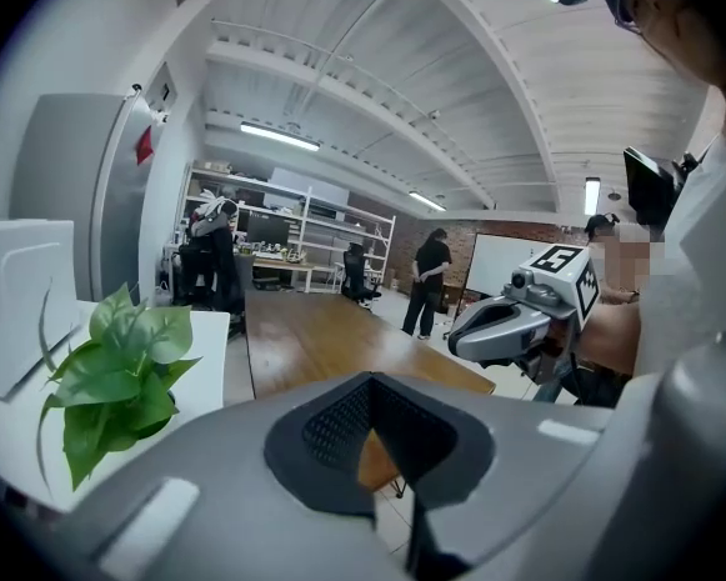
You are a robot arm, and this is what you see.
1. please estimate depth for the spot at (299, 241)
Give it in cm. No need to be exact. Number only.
318
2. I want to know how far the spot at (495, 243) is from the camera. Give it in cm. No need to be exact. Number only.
250
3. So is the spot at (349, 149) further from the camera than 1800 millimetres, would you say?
yep
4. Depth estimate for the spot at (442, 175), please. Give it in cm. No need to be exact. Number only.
335
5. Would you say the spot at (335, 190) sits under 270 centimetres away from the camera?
nope
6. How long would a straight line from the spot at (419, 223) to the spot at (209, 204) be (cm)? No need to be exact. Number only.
549
